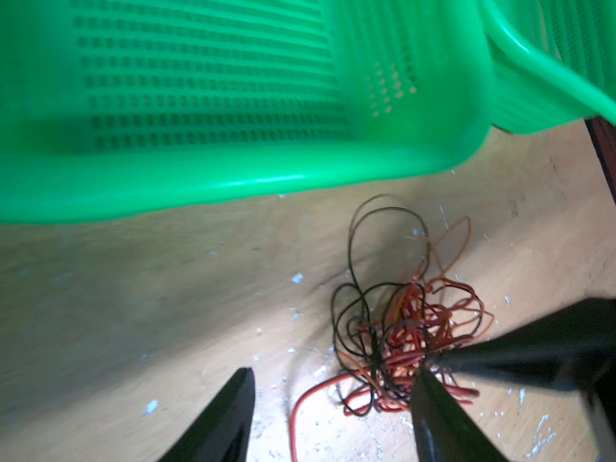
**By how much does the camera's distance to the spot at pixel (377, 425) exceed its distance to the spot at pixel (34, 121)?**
48 millimeters.

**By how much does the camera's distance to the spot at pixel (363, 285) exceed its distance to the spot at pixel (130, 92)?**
37 millimeters.

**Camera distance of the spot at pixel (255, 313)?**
173 millimeters.

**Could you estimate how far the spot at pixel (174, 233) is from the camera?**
166 millimeters.

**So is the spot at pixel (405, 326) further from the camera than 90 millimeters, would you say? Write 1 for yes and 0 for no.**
1

